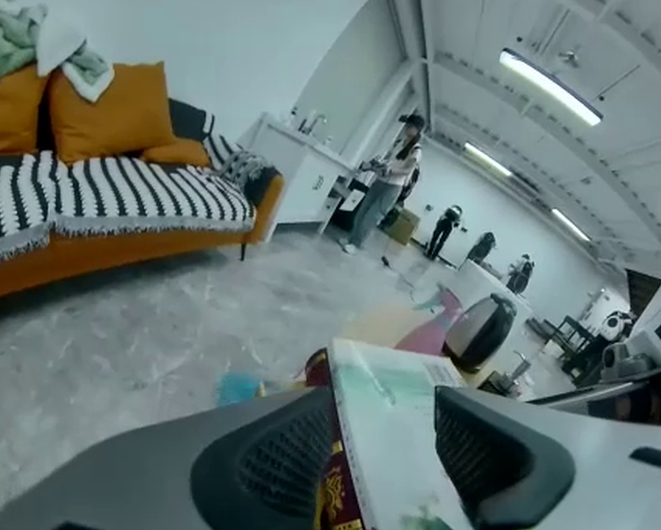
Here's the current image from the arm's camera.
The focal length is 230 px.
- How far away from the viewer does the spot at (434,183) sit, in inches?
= 197.6
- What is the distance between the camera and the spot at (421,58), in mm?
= 2631
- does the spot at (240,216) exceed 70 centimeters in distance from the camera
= yes
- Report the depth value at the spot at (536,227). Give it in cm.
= 412.3
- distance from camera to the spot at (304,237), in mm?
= 2354
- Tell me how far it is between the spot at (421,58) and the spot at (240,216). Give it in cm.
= 361.2
